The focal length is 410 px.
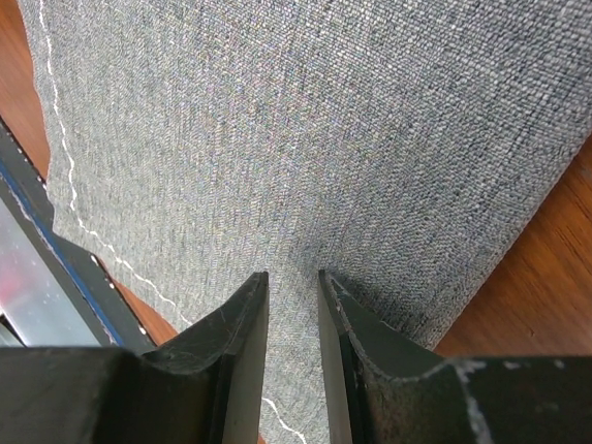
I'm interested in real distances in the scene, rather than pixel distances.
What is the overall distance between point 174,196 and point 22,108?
16.9 cm

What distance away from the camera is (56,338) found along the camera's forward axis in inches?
20.04

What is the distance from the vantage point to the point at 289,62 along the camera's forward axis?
0.123 meters

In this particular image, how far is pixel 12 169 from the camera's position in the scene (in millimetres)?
337

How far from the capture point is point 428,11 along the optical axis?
0.094m

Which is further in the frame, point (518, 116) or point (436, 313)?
point (436, 313)

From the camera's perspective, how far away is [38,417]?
30 mm

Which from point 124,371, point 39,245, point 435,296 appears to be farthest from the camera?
point 39,245

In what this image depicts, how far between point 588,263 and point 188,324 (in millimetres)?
195

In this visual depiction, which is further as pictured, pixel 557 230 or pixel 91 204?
pixel 91 204

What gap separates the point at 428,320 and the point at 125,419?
10.9 cm

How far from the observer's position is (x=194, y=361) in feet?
0.228

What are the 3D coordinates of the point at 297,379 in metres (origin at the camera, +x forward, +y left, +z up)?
(0.186, 0.000, -0.073)

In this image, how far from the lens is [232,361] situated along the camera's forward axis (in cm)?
7.2

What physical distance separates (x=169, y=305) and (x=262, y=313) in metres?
0.133

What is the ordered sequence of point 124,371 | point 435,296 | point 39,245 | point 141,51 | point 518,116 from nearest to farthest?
point 124,371
point 518,116
point 435,296
point 141,51
point 39,245

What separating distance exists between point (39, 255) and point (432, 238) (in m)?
0.394

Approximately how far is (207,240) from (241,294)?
7.7 cm

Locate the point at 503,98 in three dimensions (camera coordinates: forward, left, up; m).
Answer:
(0.092, -0.047, 0.028)

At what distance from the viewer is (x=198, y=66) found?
14.8cm

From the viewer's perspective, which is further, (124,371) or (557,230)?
(557,230)

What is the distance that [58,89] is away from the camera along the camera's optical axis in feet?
0.711

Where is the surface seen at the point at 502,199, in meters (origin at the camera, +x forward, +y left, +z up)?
(0.100, -0.051, 0.005)
